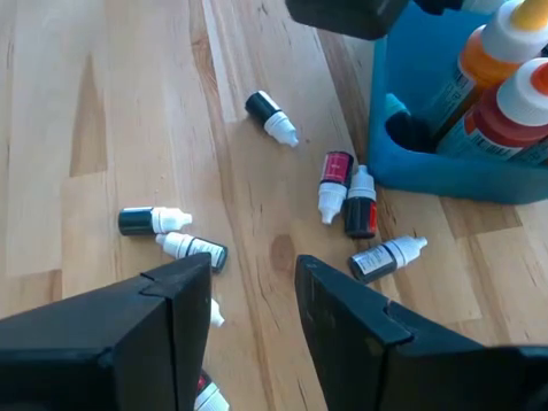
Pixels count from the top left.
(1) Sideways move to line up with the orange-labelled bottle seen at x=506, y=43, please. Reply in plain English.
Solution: Just about 125 mm right.
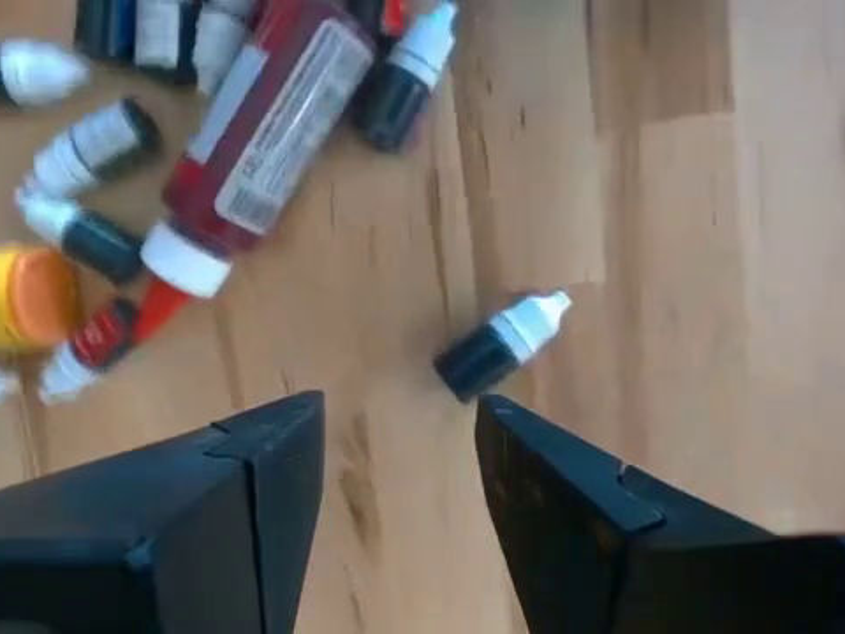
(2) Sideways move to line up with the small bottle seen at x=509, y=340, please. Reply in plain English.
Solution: Just about 39 mm right.
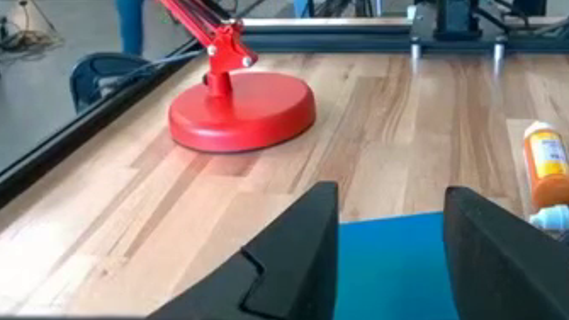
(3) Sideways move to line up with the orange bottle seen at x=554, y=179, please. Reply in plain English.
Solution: Just about 127 mm right.
